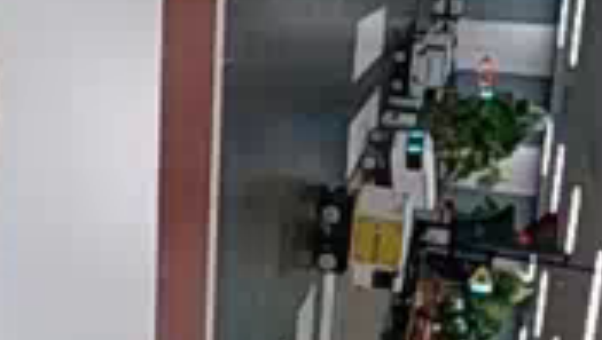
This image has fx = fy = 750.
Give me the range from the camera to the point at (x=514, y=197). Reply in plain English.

Seen from the camera, the point at (x=514, y=197) lies at a depth of 1140.1 centimetres.

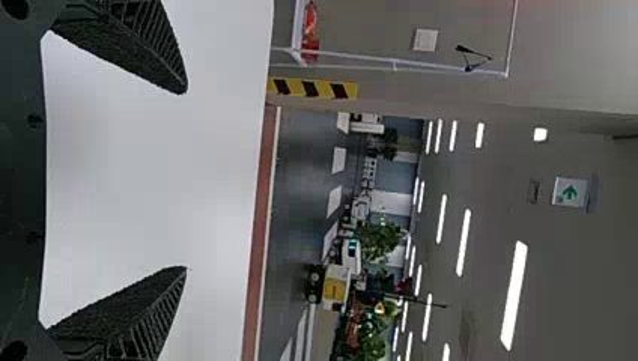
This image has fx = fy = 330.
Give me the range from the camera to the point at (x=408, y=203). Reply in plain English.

Seen from the camera, the point at (x=408, y=203) lies at a depth of 1381.2 centimetres.

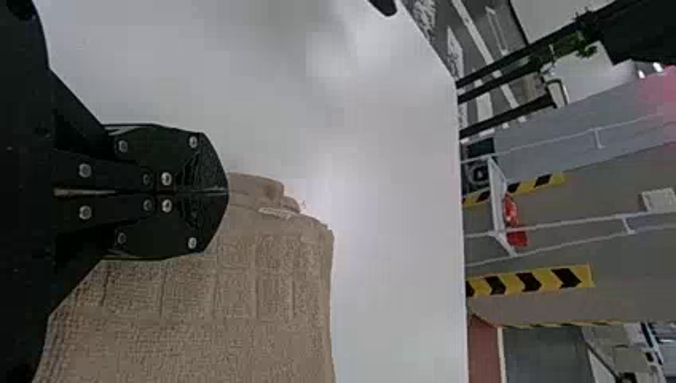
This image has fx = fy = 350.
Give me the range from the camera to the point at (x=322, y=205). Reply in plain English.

Seen from the camera, the point at (x=322, y=205) lies at a depth of 33.6 centimetres.

